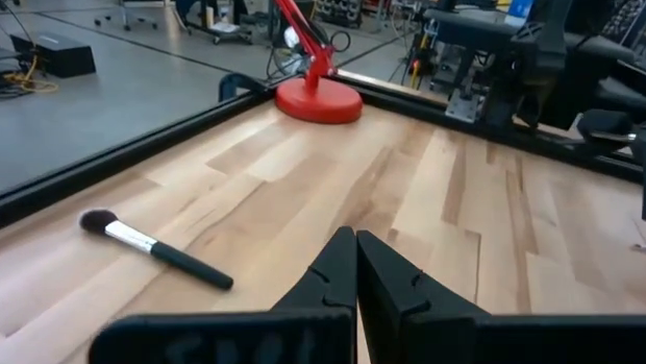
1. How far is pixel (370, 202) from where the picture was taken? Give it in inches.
I'd estimate 14.4 in.
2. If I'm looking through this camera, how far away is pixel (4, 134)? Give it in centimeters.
The camera is 182.0 cm from pixel (4, 134).
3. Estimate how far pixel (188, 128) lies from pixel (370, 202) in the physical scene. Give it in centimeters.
It's about 24.3 cm.
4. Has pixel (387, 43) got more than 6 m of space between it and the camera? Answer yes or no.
No
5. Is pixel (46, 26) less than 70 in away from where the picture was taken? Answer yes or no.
No
